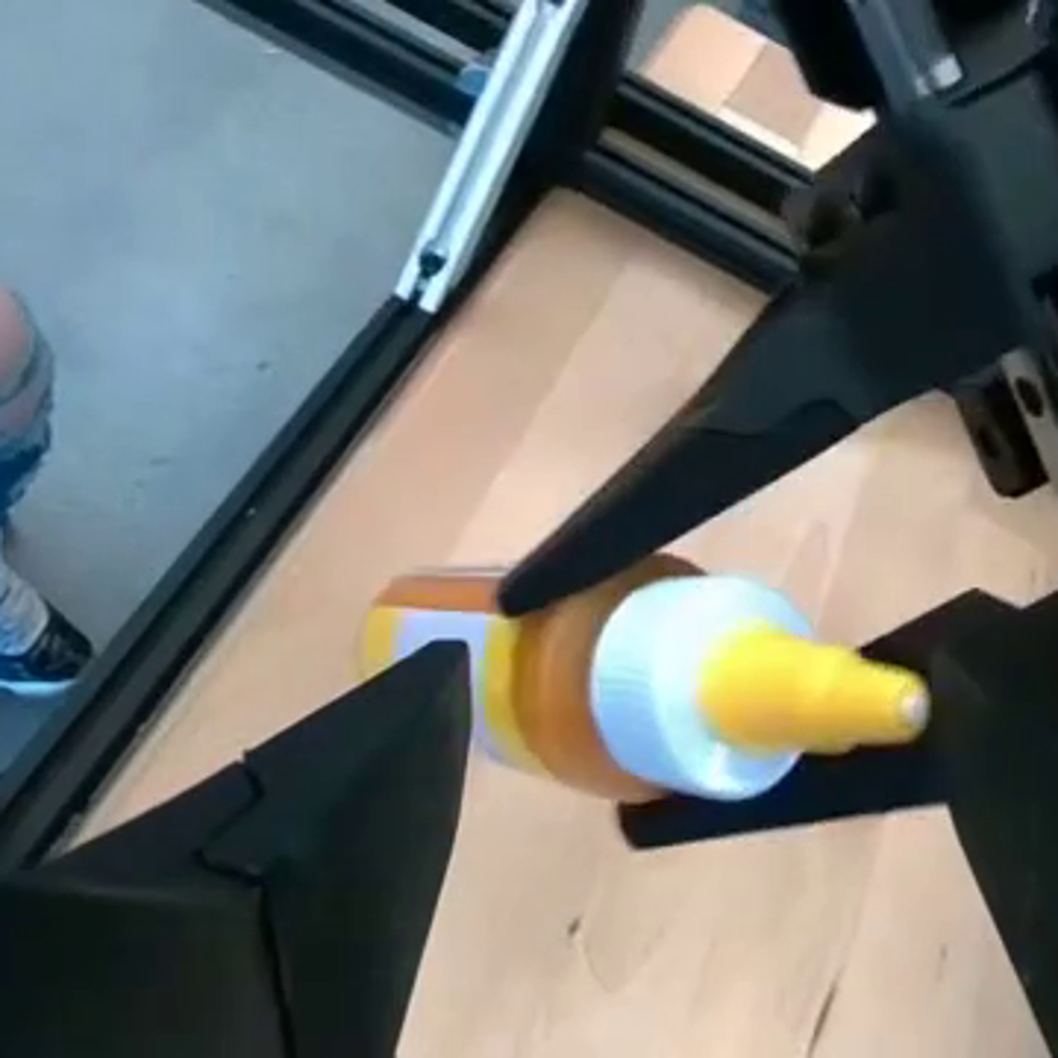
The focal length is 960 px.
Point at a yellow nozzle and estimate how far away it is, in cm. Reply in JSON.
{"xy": [792, 695], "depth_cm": 11.1}
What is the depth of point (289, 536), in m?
0.343
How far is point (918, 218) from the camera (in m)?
0.111
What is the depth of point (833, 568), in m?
0.398
